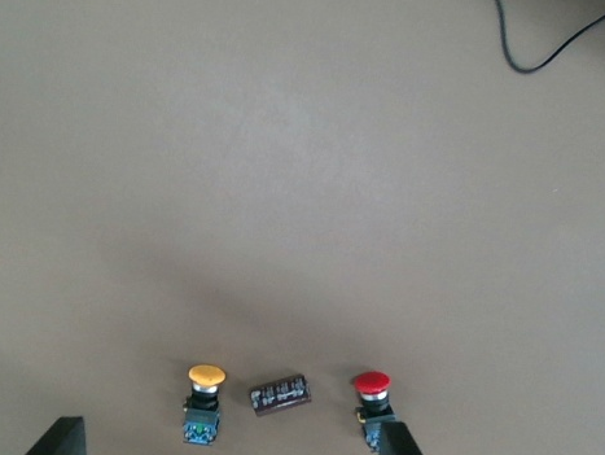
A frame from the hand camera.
(1) For this image, determine the depth of the point at <210, 274>. Tell me briefly.
Solution: 541mm.
(2) Report the depth value at the point at <540, 136>. Tell me briefly.
Solution: Approximately 551mm.
(3) How far is the point at <454, 303> to the point at <540, 136>? Tell me briefly.
Solution: Just about 200mm.
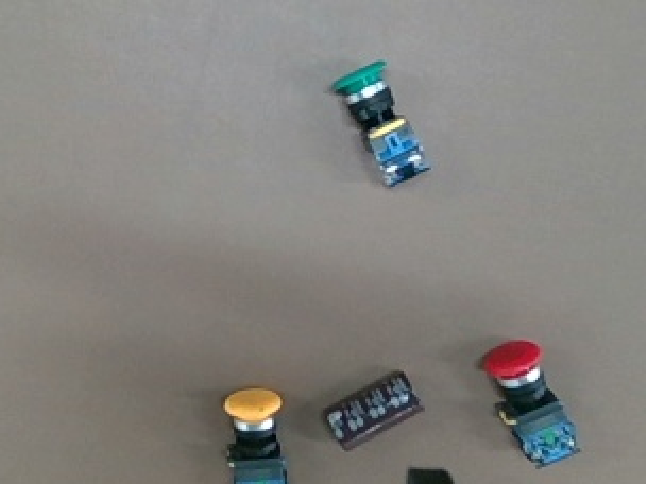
(4) For this image, determine the depth of the point at <226, 470>. Tell me briefly.
Solution: 594mm.
(5) Report the depth value at the point at <281, 102>. Tell me briefly.
Solution: Approximately 558mm.
(6) How far is the point at <572, 166> to the point at <217, 465>? Tell me briefly.
Solution: Just about 324mm.
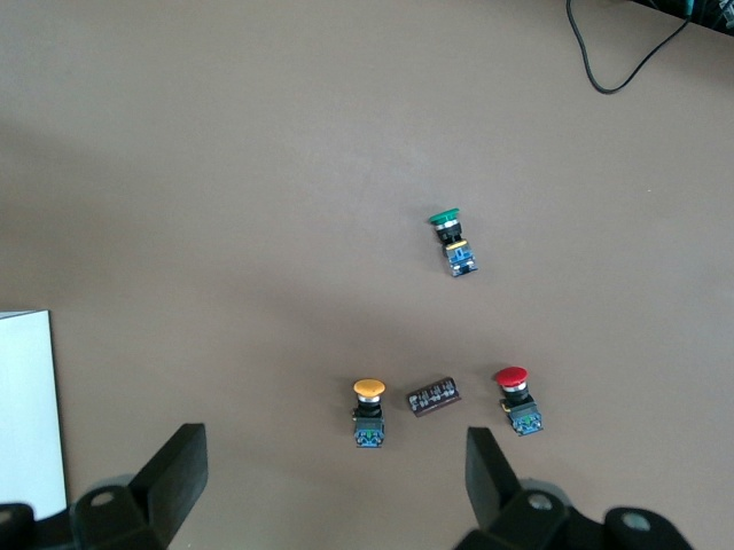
(7) For this image, determine the depth of the point at <669, 163>. Tell me briefly.
Solution: 537mm.
(8) Report the depth value at the point at <688, 92>. Tell me briefly.
Solution: Approximately 529mm.
(9) How far is the point at <692, 368> to the point at <669, 163>? Tell me briefly.
Solution: Just about 261mm.
